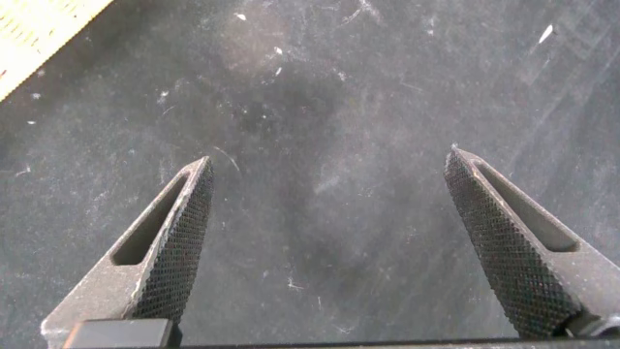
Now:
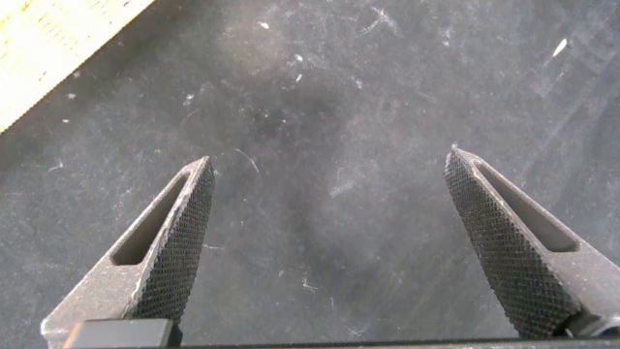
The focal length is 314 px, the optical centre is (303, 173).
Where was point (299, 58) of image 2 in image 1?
[279, 51]
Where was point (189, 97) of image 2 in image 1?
[163, 94]
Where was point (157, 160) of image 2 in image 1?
[132, 161]
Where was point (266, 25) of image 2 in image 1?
[243, 17]
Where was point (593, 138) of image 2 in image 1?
[579, 125]
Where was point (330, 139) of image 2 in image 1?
[313, 133]
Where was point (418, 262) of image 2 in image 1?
[405, 257]
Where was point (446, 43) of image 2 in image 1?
[430, 31]
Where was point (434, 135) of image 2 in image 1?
[420, 127]
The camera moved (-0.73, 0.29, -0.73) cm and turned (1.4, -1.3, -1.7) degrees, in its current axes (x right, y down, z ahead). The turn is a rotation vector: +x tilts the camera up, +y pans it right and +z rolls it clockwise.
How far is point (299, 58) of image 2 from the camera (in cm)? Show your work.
In image 1: (279, 51)
Lens distortion: small
With the camera's turn undone = (279, 51) rotated by (-1.4, 1.3, 1.7) degrees = (290, 59)
Disparity in x = 290 - 299 = -9 px, too small to triangulate
Estimated depth ≈ 24.0 cm
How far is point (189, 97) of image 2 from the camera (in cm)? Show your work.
In image 1: (163, 94)
Lens distortion: small
With the camera's turn undone = (163, 94) rotated by (-1.4, 1.3, 1.7) degrees = (174, 99)
Disparity in x = 174 - 189 = -15 px
Pixels from centre = 174 - 303 = -129 px
Depth = (focal length · move right - pixels from centre · move ahead) / disparity = (314 · (-0.73) - (-129) · (-0.73)) / (-15) = (-229.22 - 94.17) / (-15) = -323.39 / (-15) = 21.6 cm
